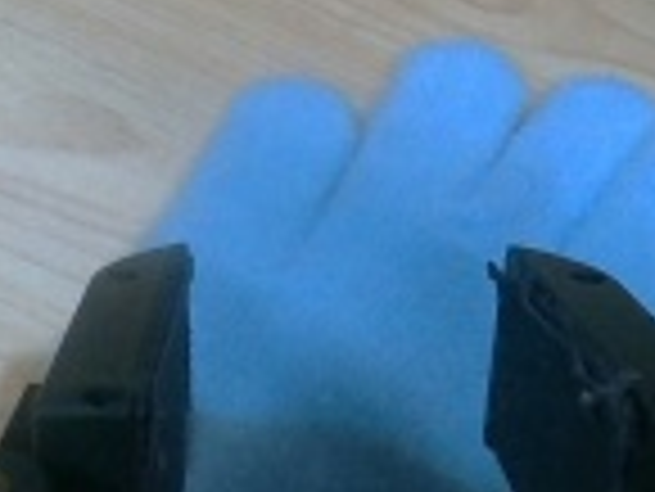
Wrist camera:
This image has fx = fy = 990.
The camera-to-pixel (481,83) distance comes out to 14.9 centimeters.
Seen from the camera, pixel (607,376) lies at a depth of 7.6 centimeters.
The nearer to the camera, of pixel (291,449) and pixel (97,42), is pixel (291,449).
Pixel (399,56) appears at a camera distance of 16.4 centimeters.
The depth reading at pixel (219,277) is 12.0 centimeters.
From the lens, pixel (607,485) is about 7.3 centimeters away.
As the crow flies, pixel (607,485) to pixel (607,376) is 0.8 centimeters.
